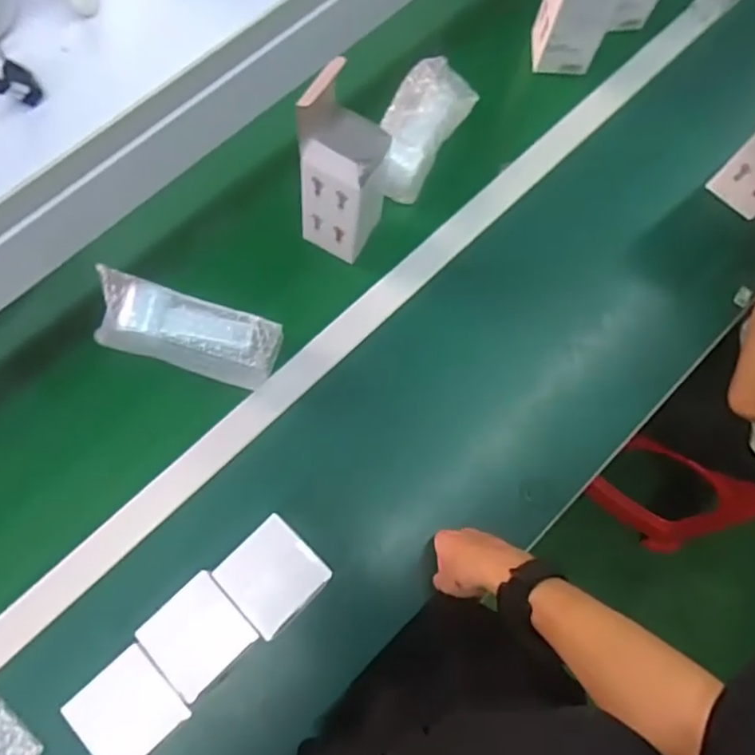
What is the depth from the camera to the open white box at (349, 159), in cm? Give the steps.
Edges: (339, 56), (350, 263)
Real span across the view: about 22.0 cm
Span in pixels = sqrt((350 - 339)^2 + (263 - 56)^2) = 207 px
Focal length: about 640 px
Depth = focal length * real span / span in pixels = 640 * 22.0 / 207 = 68.0 cm
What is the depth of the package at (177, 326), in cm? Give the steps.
Edges: (105, 304), (275, 360)
Real span across the view: about 20.3 cm
Span in pixels = sqrt((275 - 105)^2 + (360 - 304)^2) = 179 px
Depth = focal length * real span / span in pixels = 640 * 20.3 / 179 = 72.6 cm
